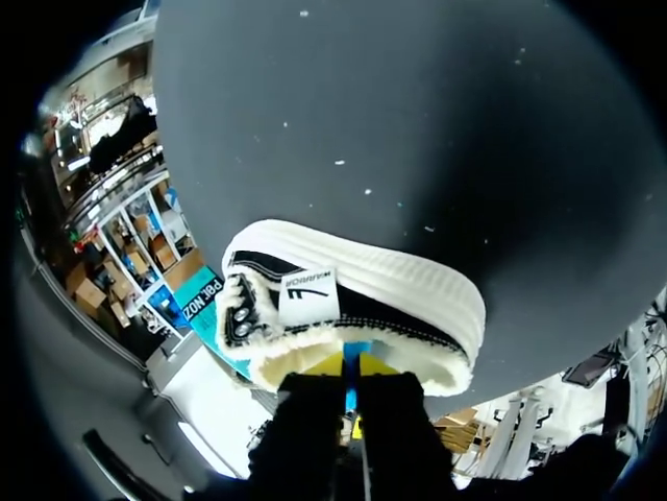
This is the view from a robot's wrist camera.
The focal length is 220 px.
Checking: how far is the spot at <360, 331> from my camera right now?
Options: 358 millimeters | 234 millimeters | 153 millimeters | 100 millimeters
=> 100 millimeters
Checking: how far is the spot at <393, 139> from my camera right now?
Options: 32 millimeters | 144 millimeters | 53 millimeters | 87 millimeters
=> 87 millimeters
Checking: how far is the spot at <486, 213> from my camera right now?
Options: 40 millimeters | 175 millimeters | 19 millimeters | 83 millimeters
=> 83 millimeters
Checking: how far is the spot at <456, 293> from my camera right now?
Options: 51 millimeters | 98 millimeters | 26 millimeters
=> 98 millimeters
